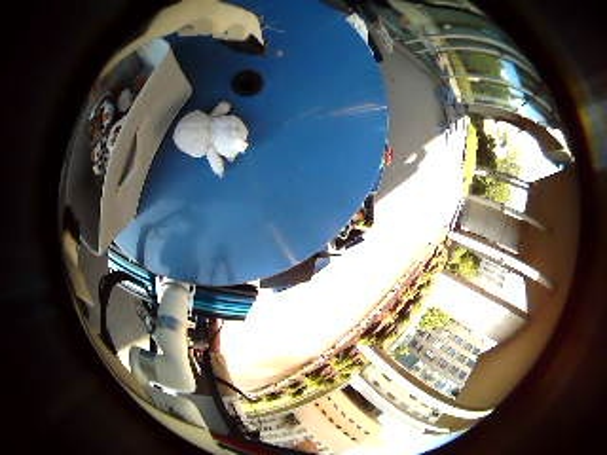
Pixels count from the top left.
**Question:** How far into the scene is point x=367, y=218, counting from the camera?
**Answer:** 137.8 cm from the camera.

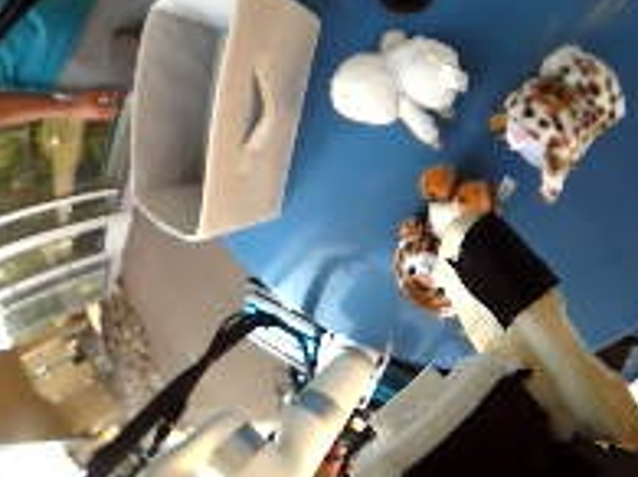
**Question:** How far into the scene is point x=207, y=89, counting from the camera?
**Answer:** 42.3 cm from the camera.

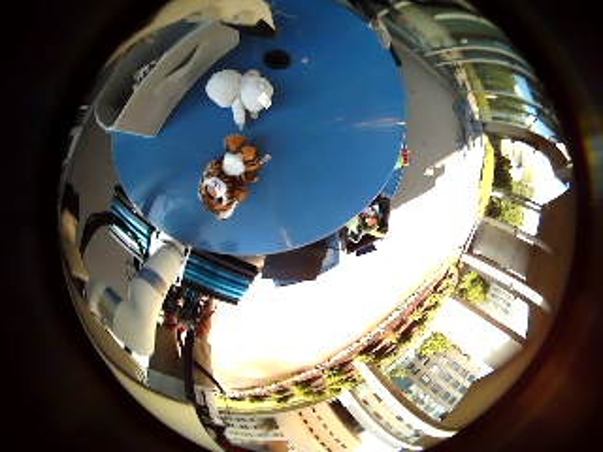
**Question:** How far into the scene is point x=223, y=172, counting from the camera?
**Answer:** 24.9 cm from the camera.

